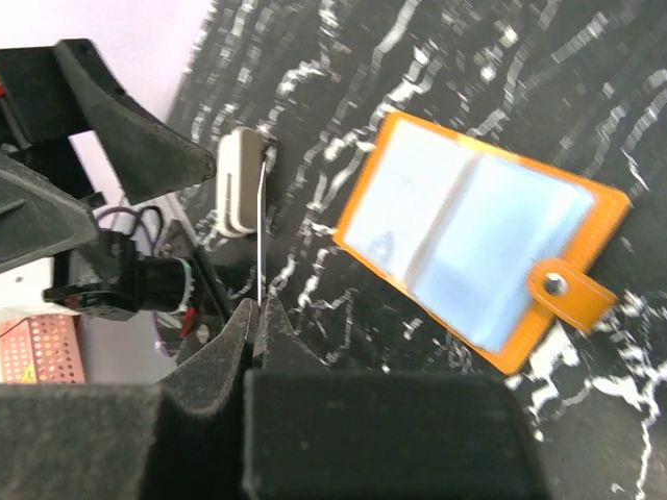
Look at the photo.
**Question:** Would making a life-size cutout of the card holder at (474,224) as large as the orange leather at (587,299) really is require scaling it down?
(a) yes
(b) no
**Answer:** (a) yes

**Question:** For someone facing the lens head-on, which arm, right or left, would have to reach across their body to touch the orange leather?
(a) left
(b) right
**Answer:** (b) right

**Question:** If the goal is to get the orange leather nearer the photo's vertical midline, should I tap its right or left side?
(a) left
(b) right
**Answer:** (b) right

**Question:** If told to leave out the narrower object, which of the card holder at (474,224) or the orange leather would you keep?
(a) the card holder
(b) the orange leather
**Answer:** (a) the card holder

